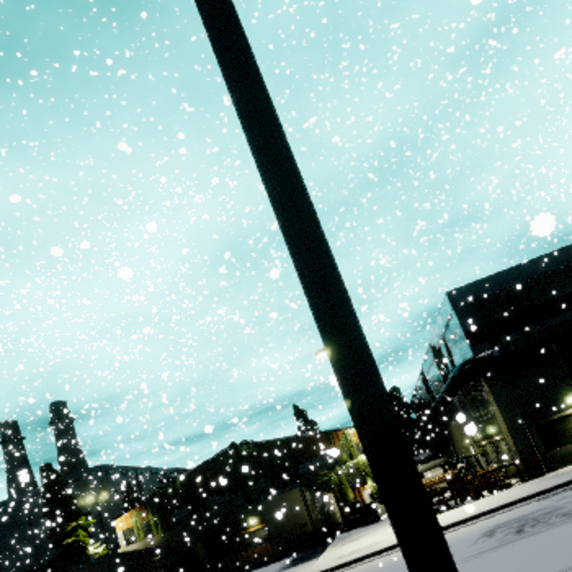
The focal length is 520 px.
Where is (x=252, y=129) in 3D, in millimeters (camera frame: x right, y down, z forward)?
(-142, -703, 2654)

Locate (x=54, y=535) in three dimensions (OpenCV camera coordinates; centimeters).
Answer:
(-1948, 2123, 4285)

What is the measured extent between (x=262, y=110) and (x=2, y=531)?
75634mm

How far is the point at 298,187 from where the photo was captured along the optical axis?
2.50 m

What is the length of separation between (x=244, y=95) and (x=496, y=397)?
1068 inches

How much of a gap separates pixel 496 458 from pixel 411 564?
112 feet

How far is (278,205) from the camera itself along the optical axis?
2489 mm

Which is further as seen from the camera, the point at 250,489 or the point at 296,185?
the point at 250,489

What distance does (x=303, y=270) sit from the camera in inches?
92.6

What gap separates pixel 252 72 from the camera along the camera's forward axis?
277 cm

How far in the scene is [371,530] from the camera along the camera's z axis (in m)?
28.6

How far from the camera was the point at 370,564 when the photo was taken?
59.9 ft

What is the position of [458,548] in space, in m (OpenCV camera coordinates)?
(5.49, 8.32, 15.05)

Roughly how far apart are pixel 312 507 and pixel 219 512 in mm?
16846

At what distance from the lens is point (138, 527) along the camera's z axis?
44440 mm

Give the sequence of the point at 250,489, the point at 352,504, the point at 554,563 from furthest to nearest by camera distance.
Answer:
1. the point at 250,489
2. the point at 352,504
3. the point at 554,563

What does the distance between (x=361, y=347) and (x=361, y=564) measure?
20.0 m

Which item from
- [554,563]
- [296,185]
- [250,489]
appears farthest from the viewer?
[250,489]

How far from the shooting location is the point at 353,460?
4302cm

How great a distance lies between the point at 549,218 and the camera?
370 cm

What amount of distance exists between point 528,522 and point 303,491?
1596cm

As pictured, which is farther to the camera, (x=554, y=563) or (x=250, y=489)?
(x=250, y=489)

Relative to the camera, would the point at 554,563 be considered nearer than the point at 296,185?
No
